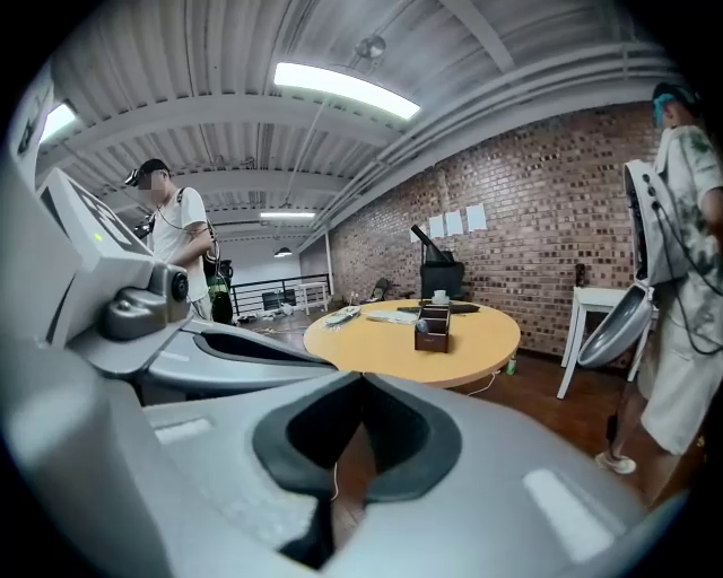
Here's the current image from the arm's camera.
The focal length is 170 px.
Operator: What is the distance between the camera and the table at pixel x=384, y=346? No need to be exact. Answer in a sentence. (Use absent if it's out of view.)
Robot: It's 57 cm away.
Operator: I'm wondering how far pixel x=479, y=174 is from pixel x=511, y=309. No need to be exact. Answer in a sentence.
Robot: They're about 156 cm apart.
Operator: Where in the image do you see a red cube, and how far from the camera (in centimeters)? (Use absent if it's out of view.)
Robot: absent
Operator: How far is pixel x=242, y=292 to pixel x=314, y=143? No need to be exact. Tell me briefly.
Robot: Just about 439 cm.
